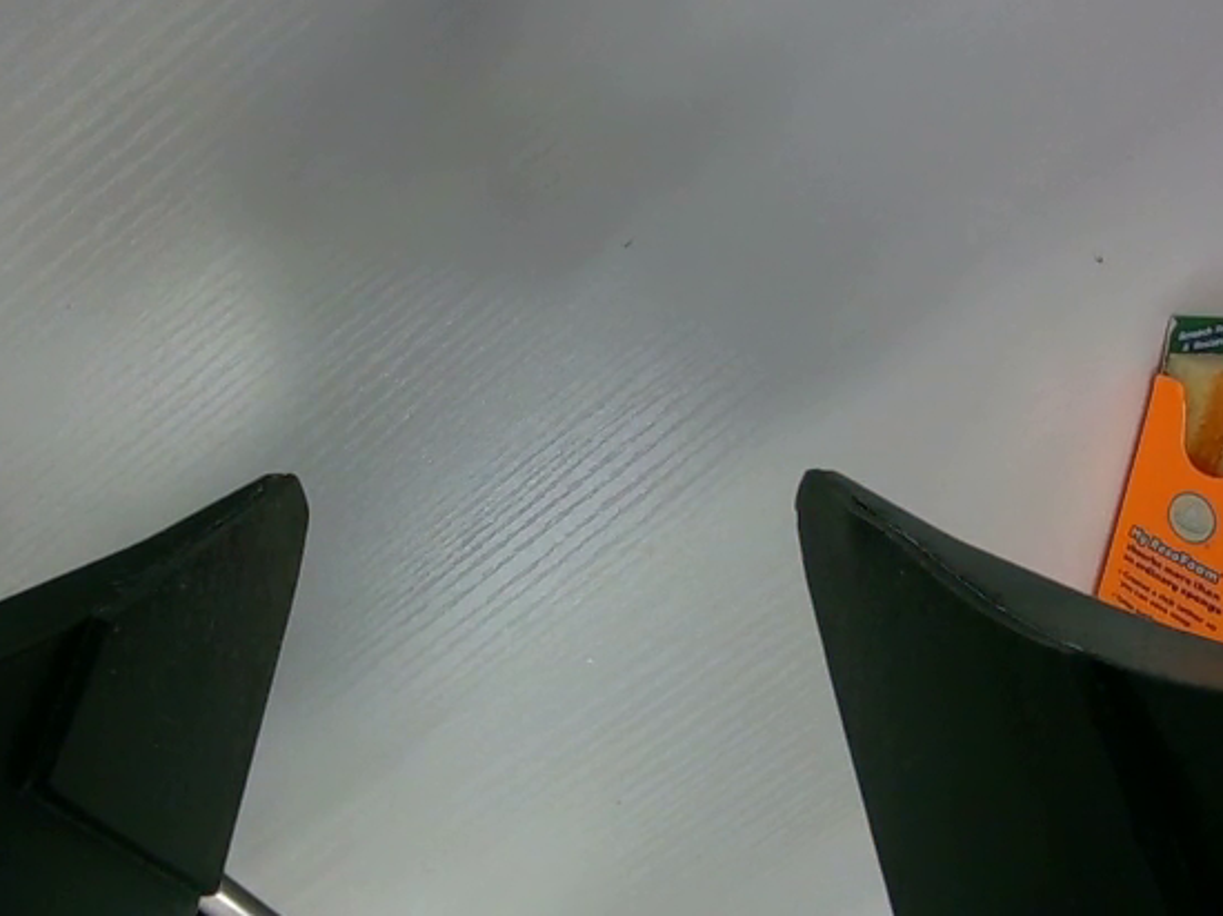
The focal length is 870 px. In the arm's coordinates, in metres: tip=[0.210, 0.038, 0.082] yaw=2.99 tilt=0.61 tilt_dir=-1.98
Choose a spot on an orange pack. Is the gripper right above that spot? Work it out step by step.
Orange pack: at (1177, 543)
Where the gripper would land: (500, 384)
Offset right in the image: about 0.181 m
Offset up in the image: about -0.047 m
Image right, in the arm's axes = (cos(yaw), sin(yaw)) = (cos(2.99), sin(2.99)) = (-0.989, 0.151)
Image up, in the arm's axes = (-sin(yaw), cos(yaw)) = (-0.151, -0.989)
Move = offset right * image right + offset up * image up = 0.181 * (-0.989, 0.151) + (-0.047) * (-0.151, -0.989) = (-0.172, 0.074) m
Goal = tip + move = (0.210, 0.038) + (-0.172, 0.074) = (0.038, 0.112) m
Distance to move = sqrt((-0.172)^2 + 0.074^2) = 0.187 m
Lined up (within 0.02 m)? 0.187 >= 0.02, so no
